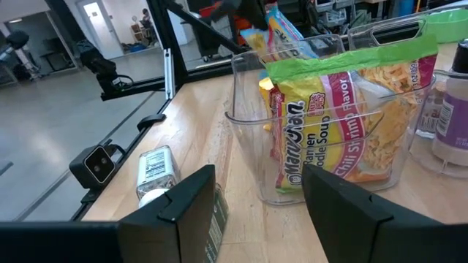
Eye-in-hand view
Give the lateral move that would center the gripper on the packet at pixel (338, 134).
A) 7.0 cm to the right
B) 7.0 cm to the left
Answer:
A) 7.0 cm to the right
